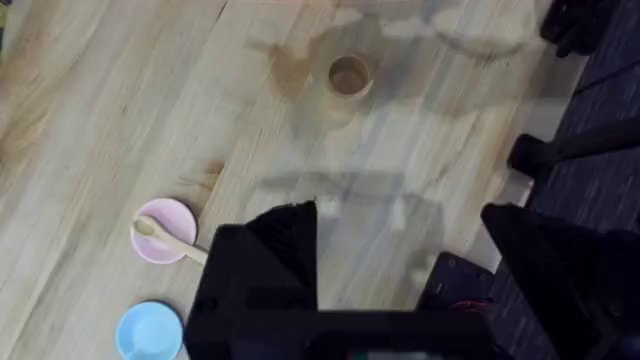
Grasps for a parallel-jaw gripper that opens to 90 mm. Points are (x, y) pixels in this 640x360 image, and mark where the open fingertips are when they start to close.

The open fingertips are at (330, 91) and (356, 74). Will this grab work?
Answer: No

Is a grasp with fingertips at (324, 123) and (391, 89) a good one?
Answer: No

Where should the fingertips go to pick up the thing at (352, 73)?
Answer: [[315, 79], [376, 92]]

